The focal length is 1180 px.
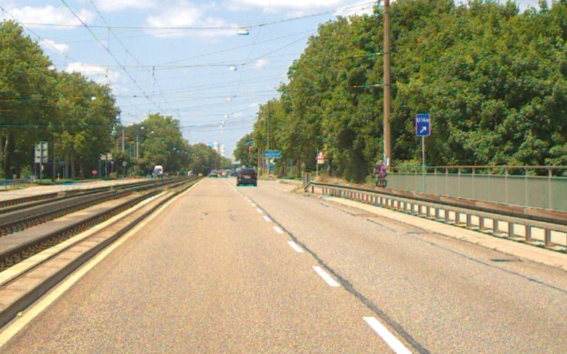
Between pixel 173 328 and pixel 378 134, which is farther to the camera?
pixel 378 134

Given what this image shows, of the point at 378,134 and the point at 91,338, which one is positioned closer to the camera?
the point at 91,338

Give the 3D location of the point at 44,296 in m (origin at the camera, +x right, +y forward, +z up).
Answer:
(-2.66, 13.11, -1.28)

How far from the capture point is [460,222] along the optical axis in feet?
96.4

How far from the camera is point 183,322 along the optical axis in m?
11.0

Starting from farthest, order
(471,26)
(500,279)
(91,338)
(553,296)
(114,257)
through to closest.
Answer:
(471,26) > (114,257) > (500,279) > (553,296) > (91,338)

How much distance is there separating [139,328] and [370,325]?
2134 mm

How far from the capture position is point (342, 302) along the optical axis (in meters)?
12.8

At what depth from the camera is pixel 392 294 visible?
13731 millimetres

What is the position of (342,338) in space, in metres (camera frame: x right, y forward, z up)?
(0.50, 10.13, -1.31)

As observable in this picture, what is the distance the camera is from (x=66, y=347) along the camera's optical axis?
971cm

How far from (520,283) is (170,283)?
4469 mm

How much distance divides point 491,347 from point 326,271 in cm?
669

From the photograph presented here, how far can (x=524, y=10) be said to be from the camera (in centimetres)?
6567

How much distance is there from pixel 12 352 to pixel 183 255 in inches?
392

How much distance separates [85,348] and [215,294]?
393 centimetres

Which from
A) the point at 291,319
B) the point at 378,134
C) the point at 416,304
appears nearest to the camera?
the point at 291,319

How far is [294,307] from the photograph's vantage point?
1234 centimetres

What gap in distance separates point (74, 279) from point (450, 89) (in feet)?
134

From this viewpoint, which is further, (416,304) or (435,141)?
(435,141)

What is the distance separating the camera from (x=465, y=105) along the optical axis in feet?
175

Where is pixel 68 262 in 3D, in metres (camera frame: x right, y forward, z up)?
(-2.88, 15.72, -1.10)

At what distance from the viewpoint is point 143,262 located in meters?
17.7
